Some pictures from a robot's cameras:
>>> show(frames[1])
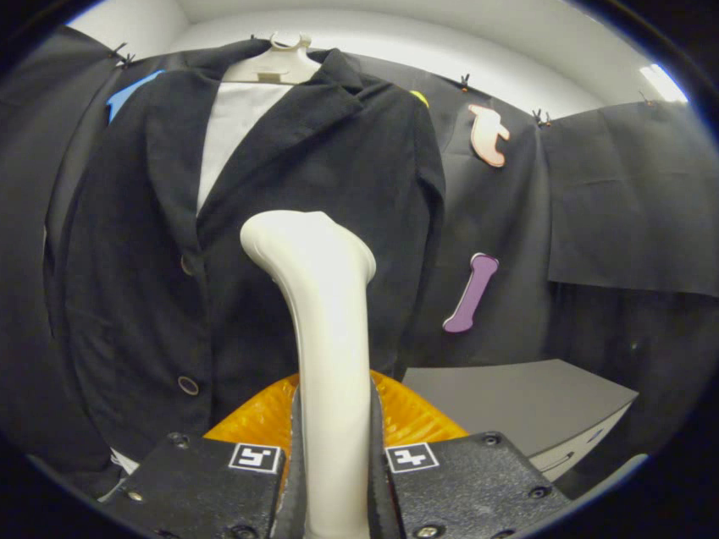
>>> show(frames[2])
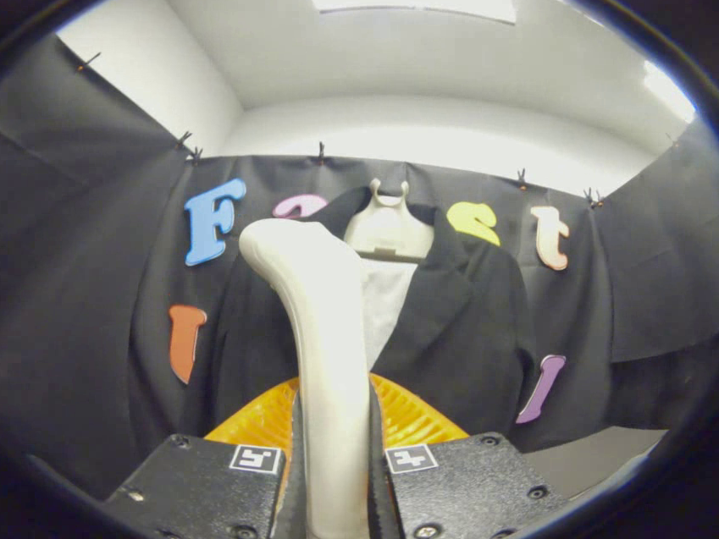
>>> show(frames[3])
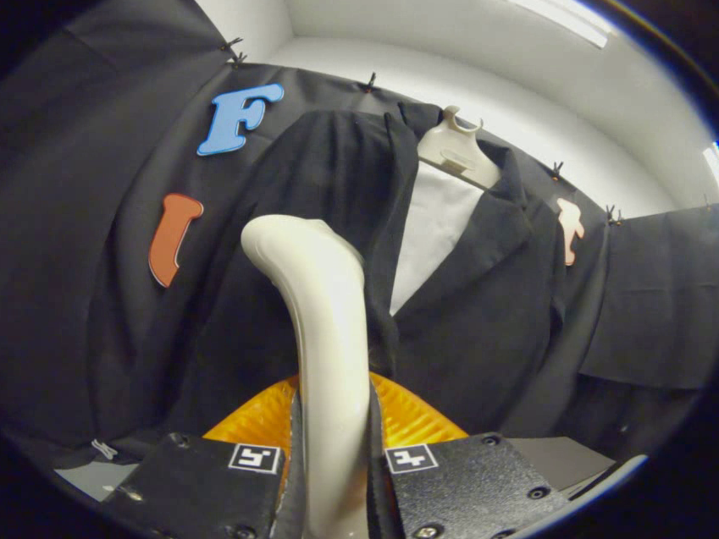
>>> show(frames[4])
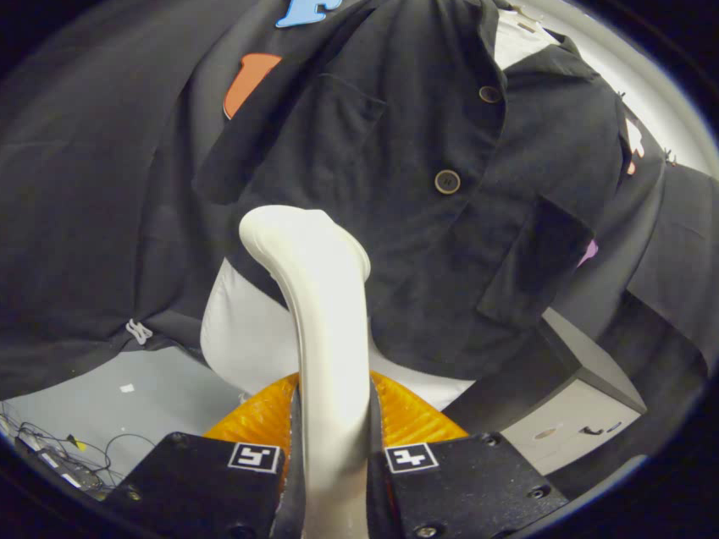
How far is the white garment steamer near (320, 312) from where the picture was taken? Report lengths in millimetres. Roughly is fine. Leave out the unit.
120

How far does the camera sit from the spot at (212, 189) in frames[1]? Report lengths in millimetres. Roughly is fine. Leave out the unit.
185

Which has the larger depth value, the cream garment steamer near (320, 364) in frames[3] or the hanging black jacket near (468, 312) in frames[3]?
hanging black jacket

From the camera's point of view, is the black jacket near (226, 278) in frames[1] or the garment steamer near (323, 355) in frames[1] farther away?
black jacket

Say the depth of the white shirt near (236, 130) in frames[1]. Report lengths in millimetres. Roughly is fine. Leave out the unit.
200

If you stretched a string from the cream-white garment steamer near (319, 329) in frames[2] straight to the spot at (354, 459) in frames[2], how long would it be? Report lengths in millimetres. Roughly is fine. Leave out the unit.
69

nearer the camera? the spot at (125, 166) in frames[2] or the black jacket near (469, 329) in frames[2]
black jacket near (469, 329) in frames[2]

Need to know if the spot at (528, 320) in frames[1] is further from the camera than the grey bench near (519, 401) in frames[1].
Yes

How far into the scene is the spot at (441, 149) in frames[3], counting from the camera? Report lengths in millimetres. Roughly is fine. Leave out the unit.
273

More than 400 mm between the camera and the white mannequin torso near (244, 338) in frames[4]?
No

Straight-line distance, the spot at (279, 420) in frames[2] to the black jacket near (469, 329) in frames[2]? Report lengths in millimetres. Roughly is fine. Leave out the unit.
248

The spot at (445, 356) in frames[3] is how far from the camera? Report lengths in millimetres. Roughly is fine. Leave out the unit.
208

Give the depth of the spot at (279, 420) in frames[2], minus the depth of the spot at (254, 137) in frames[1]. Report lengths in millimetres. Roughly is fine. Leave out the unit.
-106

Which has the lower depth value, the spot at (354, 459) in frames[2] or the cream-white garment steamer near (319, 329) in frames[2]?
spot at (354, 459) in frames[2]

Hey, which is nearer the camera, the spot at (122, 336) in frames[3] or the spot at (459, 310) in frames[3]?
spot at (459, 310) in frames[3]

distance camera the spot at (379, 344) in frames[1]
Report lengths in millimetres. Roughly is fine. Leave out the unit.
227

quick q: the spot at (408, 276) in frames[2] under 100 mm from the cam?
No

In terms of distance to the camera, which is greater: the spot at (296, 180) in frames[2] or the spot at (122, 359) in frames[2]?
spot at (296, 180) in frames[2]

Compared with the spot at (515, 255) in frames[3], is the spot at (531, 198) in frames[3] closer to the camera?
No

